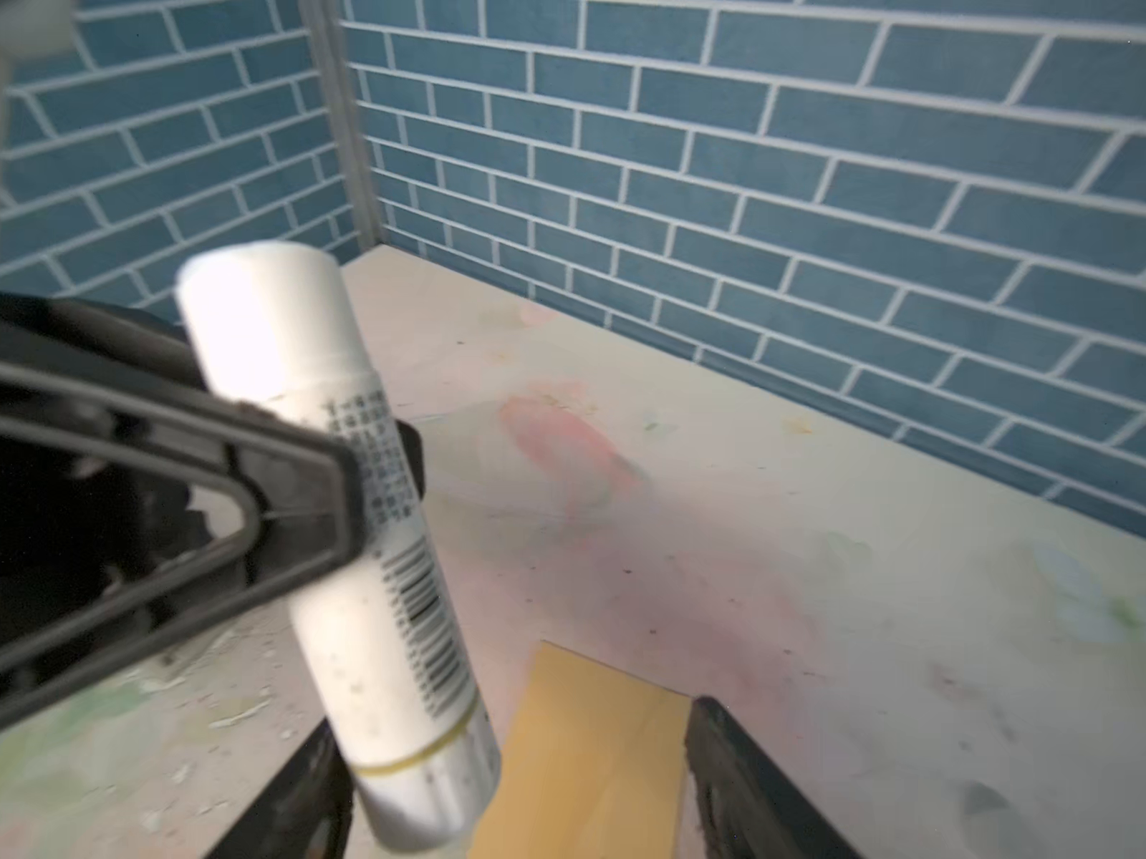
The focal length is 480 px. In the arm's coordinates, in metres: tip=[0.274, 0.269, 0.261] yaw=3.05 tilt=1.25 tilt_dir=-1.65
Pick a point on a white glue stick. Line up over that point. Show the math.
White glue stick: pixel (259, 296)
Spot straight below the gripper: below the image
Gap right in the image ≈ -0.033 m
Gap up in the image ≈ 0.032 m
Image right, in the arm's axes = (cos(yaw), sin(yaw)) = (cos(3.05), sin(3.05)) = (-0.996, 0.091)
Image up, in the arm's axes = (-sin(yaw), cos(yaw)) = (-0.091, -0.996)
Move = gap right × image right + gap up × image up = -0.033 × (-0.996, 0.091) + 0.032 × (-0.091, -0.996) = (0.030, -0.035) m
New position = tip + move = (0.274, 0.269) + (0.030, -0.035) = (0.304, 0.234) m
Distance to move = √(0.030² + (-0.035)²) = 0.046 m
Already lined up (within 0.02 m)? 0.046 ≥ 0.02, so no
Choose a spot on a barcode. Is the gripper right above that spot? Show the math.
Barcode: pixel (407, 570)
Spot straight below the gripper: below the image
Gap right in the image ≈ -0.014 m
Gap up in the image ≈ 0.010 m
Image right, in the arm's axes = (cos(yaw), sin(yaw)) = (cos(3.05), sin(3.05)) = (-0.996, 0.091)
Image up, in the arm's axes = (-sin(yaw), cos(yaw)) = (-0.091, -0.996)
Move = gap right × image right + gap up × image up = -0.014 × (-0.996, 0.091) + 0.010 × (-0.091, -0.996) = (0.013, -0.011) m
New position = tip + move = (0.274, 0.269) + (0.013, -0.011) = (0.287, 0.258) m
Distance to move = √(0.013² + (-0.011)²) = 0.017 m
Lined up (within 0.02 m)? 0.017 < 0.02, so yes
